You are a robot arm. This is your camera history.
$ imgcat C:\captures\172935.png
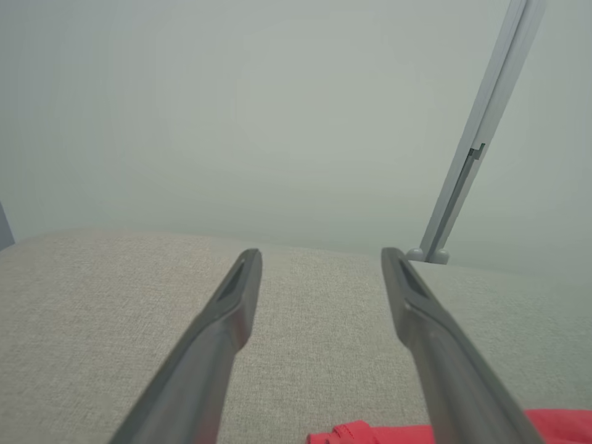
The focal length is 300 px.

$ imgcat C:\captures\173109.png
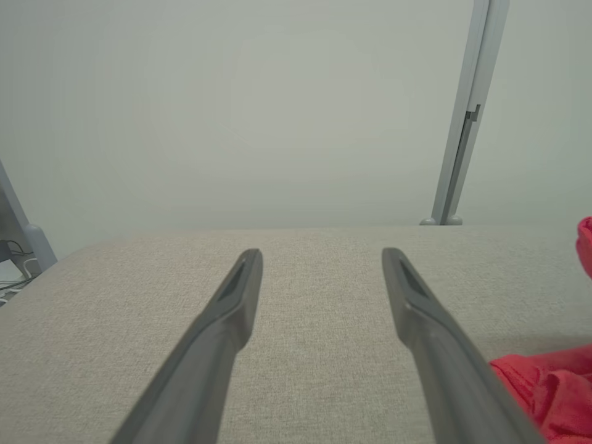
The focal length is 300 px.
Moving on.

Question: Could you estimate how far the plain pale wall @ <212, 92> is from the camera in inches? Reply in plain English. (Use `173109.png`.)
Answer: The z-distance from the camera to the plain pale wall @ <212, 92> is 24.2 in.

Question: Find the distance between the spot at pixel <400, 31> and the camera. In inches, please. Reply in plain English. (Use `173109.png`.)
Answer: Relative to the camera, the spot at pixel <400, 31> sits at a depth of 21.9 in.

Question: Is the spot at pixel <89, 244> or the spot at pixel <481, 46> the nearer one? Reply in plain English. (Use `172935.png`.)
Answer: Between the spot at pixel <89, 244> and the spot at pixel <481, 46>, the one more in the foreground is the spot at pixel <89, 244>.

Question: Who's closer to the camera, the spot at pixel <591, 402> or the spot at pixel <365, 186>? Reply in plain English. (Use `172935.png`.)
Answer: Of the spot at pixel <591, 402> and the spot at pixel <365, 186>, the lower depth value goes to the spot at pixel <591, 402>.

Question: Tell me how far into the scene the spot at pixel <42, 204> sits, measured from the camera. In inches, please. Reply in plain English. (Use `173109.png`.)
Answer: From the lens, the spot at pixel <42, 204> is about 28.8 in away.

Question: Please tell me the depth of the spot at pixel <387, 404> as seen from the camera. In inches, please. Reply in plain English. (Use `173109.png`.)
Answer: The camera sees the spot at pixel <387, 404> at a depth of 7.4 in.

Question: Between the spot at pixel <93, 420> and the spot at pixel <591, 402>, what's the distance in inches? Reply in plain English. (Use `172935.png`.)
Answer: The distance from the spot at pixel <93, 420> to the spot at pixel <591, 402> is 14.8 in.

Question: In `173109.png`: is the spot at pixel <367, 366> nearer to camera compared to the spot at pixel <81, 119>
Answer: yep

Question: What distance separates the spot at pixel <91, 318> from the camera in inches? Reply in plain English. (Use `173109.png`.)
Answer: The spot at pixel <91, 318> lies at roughly 11.4 in from the camera.

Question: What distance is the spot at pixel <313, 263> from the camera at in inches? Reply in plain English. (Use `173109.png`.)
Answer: The spot at pixel <313, 263> has a depth from the camera of 13.5 in.

